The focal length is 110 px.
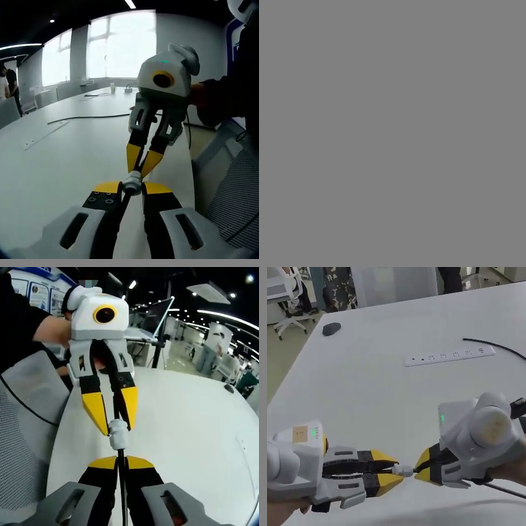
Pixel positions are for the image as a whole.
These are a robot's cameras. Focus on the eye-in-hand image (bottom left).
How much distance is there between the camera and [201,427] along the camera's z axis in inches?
11.49

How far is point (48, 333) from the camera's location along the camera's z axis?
0.170 m

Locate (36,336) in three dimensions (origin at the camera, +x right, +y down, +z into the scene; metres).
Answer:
(-0.199, -0.138, 0.164)

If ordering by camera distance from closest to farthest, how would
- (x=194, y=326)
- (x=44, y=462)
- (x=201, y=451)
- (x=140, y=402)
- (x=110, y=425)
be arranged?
(x=110, y=425), (x=44, y=462), (x=201, y=451), (x=140, y=402), (x=194, y=326)

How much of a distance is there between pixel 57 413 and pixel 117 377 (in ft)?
0.710

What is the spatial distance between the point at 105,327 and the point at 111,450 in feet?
0.706

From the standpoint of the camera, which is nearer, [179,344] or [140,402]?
[140,402]

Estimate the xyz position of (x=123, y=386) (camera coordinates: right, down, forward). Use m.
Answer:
(-0.007, -0.012, 0.135)

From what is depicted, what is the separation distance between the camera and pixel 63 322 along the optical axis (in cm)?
17.3

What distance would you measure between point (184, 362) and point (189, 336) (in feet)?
5.960

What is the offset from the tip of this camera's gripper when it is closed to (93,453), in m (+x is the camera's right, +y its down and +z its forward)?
(-0.059, 0.046, 0.072)

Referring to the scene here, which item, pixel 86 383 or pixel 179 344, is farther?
pixel 179 344

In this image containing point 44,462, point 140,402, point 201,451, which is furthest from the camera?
point 140,402

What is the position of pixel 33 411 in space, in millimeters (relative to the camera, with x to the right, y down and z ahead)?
(-198, 30, 173)

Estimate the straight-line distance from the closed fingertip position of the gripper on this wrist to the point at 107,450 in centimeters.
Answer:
9.9

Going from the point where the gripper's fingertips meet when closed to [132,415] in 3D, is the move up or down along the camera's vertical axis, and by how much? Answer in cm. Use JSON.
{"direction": "up", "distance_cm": 4.5}

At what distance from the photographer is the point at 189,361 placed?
154.76 inches

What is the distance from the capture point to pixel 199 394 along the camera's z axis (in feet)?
1.488

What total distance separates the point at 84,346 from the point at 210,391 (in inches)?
24.07

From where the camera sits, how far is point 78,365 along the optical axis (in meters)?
0.124

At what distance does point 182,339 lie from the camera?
4.585m

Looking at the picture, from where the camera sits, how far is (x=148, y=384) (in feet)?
1.413

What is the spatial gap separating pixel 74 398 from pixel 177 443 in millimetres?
307

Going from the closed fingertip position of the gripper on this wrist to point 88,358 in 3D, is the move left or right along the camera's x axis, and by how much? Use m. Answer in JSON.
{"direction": "left", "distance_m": 0.040}

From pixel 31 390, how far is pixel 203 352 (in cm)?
401.9

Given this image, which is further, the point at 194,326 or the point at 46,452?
the point at 194,326

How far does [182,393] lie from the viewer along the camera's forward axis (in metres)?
0.430
